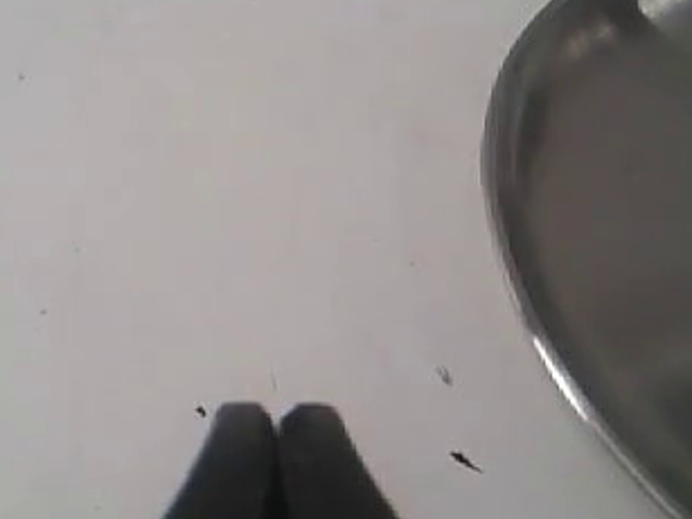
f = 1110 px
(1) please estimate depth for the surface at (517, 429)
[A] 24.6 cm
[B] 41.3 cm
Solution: [A] 24.6 cm
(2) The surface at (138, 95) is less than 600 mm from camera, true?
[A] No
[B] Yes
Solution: [B] Yes
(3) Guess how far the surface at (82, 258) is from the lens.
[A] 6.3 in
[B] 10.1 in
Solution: [B] 10.1 in
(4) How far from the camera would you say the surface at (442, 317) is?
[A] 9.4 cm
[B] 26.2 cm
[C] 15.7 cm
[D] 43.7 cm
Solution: [B] 26.2 cm
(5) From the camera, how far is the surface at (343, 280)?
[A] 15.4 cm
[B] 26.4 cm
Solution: [B] 26.4 cm
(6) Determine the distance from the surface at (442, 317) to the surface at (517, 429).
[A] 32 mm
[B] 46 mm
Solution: [A] 32 mm
